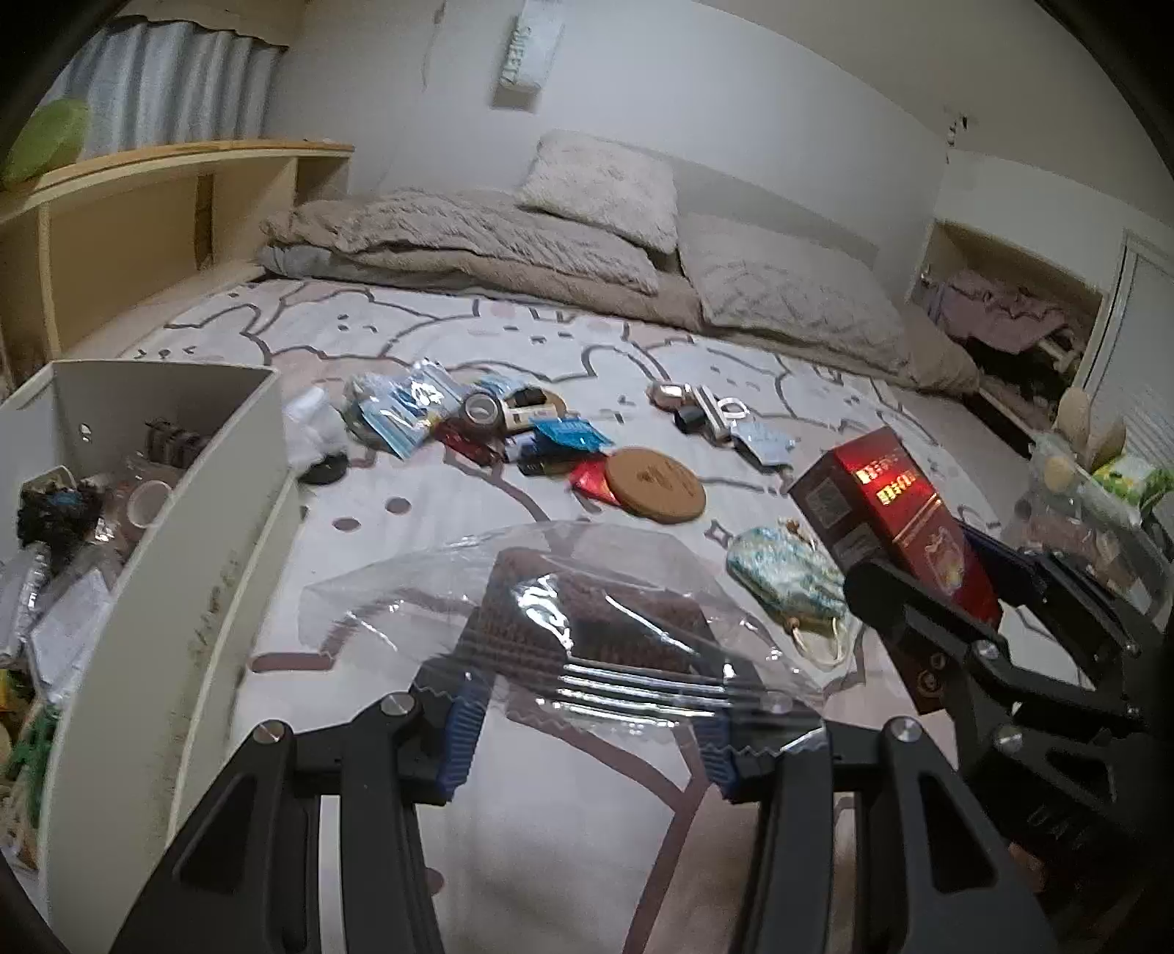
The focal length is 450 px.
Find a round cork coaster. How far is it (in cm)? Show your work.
Pixel: (654, 485)
Edges: (605, 468), (705, 504)
Apparent size = √((705 − 605)² + (504 − 468)²) = 106 px
True size ≈ 9.6 cm
Depth = focal length × true size / apparent size = 450 × 9.6 / 106 = 40.8 cm
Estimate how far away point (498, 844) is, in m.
0.158
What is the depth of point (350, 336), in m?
0.540
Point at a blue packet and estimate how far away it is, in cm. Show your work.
Pixel: (569, 432)
Edges: (534, 424), (612, 442)
Apparent size = √((612 − 534)² + (442 − 424)²) = 80 px
True size ≈ 7.5 cm
Depth = focal length × true size / apparent size = 450 × 7.5 / 80 = 42.2 cm
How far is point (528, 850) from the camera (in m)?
0.158
